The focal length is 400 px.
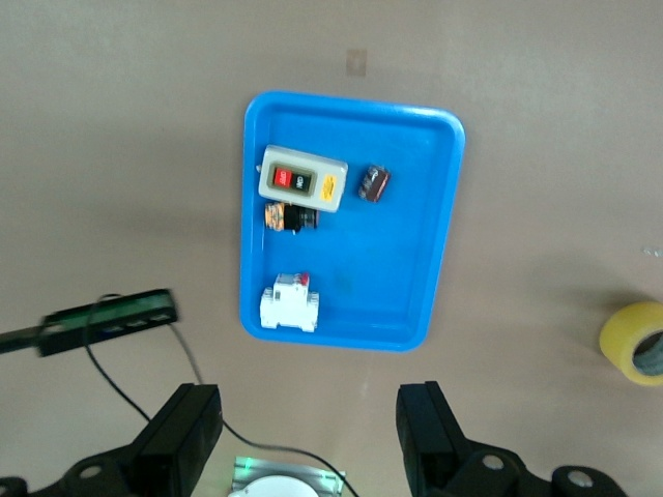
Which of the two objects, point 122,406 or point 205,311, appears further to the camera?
point 122,406

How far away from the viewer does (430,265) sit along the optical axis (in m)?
0.53

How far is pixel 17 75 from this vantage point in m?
0.48

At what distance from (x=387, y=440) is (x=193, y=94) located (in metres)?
0.60

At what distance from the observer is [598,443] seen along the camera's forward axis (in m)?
0.67

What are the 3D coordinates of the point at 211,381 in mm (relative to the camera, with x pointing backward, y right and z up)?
(-633, -194, -203)

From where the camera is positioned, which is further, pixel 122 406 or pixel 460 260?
pixel 122 406

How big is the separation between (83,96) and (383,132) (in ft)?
1.22

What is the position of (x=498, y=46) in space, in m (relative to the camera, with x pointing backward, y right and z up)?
(-0.466, 0.192, 0.242)

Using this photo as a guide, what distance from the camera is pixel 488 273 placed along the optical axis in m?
0.57

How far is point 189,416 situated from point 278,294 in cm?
39.0

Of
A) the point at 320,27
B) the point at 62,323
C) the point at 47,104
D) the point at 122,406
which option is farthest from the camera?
the point at 122,406

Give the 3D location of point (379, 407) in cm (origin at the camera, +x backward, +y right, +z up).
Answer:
(-64.7, 7.3, -25.0)

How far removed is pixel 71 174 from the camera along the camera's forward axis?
52.2 cm

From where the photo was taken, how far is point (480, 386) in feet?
2.07

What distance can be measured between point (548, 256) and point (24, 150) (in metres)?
0.71

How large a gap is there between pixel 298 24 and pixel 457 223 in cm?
31.5

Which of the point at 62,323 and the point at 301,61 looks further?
the point at 301,61

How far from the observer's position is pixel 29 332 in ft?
1.25

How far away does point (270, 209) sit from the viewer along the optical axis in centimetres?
50.7

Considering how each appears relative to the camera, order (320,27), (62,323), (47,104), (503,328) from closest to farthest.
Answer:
(62,323) → (320,27) → (47,104) → (503,328)

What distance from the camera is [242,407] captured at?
64.9 centimetres

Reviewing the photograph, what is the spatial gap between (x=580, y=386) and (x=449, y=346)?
23.0cm
